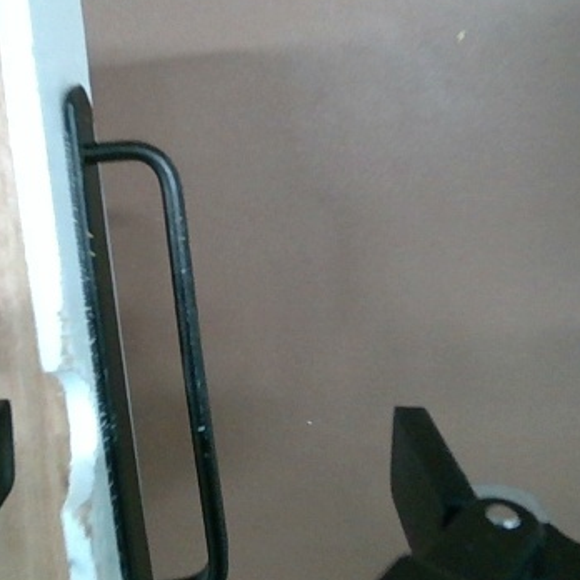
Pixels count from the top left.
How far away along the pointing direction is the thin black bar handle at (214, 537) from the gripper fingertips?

Approximately 0.7 cm.

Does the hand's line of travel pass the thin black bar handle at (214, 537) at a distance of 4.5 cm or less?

Yes.

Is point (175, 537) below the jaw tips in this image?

Yes.

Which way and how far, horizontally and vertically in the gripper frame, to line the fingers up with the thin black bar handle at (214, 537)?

0.2 cm right, 3.0 cm down.

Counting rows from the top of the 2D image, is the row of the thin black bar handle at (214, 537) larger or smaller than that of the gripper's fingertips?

Larger.

